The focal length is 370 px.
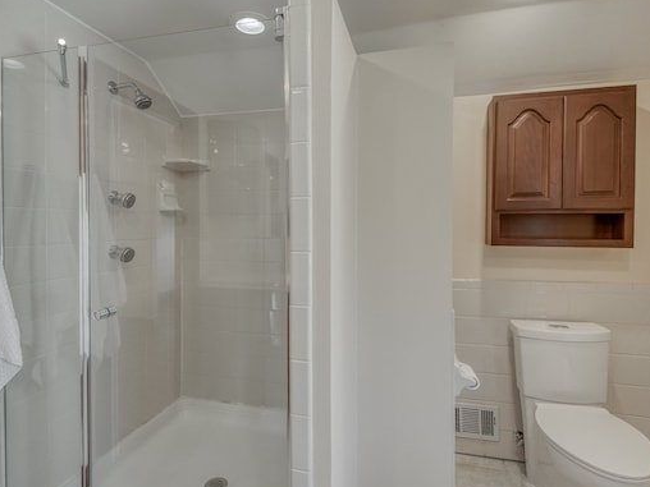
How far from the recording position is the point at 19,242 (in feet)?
4.41

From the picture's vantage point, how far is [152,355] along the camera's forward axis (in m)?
1.74

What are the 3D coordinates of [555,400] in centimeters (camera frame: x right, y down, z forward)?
(116, 79, 188)

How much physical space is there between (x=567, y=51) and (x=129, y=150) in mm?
2106

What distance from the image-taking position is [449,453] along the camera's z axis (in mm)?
1420

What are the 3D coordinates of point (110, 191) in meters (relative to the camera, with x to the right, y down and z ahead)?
(-0.93, -0.23, 1.55)

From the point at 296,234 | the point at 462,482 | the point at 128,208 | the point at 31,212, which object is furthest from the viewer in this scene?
the point at 462,482

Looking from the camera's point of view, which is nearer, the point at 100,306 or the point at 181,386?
the point at 100,306

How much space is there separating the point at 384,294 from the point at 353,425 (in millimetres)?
508

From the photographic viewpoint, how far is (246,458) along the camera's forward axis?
145 centimetres

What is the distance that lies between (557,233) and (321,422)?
1.78 m

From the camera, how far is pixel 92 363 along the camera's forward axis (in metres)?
1.44

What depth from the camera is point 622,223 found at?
1.93m

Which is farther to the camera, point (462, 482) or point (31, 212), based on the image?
point (462, 482)

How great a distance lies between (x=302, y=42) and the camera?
3.40 ft

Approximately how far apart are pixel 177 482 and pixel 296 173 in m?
1.39

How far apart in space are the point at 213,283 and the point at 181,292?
0.18 meters

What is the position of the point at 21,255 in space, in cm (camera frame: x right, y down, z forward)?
(-116, 4, 135)

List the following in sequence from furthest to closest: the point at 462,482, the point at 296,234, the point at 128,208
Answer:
the point at 462,482 → the point at 128,208 → the point at 296,234

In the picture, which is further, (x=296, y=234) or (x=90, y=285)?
(x=90, y=285)

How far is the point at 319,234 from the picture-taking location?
3.39 ft

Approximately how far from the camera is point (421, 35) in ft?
5.55

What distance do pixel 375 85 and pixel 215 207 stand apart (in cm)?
87
